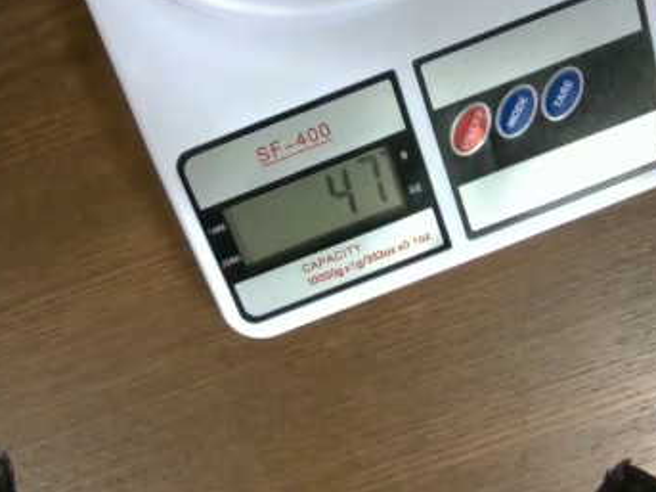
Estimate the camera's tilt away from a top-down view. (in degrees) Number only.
6

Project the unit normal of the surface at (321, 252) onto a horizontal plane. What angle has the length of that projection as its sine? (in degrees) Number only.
6

